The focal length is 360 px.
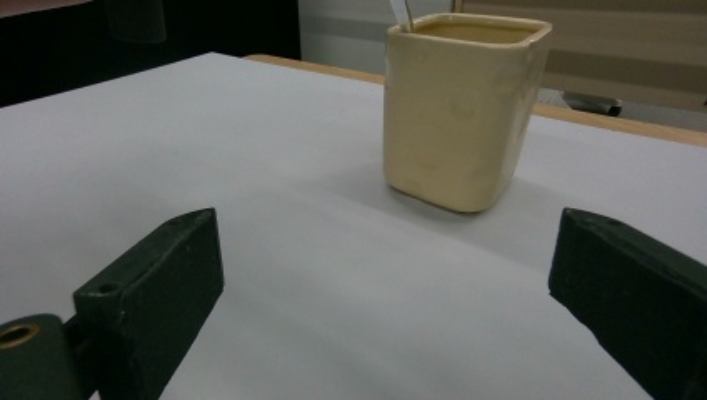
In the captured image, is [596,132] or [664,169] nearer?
[664,169]

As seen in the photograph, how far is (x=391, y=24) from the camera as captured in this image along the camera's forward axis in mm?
1489

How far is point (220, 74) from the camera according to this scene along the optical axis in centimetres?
53.1

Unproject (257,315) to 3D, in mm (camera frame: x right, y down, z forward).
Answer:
(-48, 59, 182)

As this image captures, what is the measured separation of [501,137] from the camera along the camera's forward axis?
0.673 ft

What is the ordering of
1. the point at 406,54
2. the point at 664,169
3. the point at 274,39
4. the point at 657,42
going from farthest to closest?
1. the point at 274,39
2. the point at 657,42
3. the point at 664,169
4. the point at 406,54

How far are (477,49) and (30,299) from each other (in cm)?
26.8

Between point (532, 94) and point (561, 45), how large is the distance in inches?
49.47

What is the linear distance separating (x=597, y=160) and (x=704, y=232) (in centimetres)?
9.3

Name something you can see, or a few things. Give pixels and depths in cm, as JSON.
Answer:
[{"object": "cup", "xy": [461, 107], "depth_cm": 19.7}]

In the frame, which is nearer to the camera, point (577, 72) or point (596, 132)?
point (596, 132)

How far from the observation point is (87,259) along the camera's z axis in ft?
0.715

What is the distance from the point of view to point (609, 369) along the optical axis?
0.505 feet

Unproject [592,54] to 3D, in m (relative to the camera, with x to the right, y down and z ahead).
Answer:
(0.792, -0.480, 1.187)

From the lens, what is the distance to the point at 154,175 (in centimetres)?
29.6

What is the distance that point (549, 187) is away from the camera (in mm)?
268

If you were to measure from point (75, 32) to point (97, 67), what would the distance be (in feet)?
0.313

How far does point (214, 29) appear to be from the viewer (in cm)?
125.3
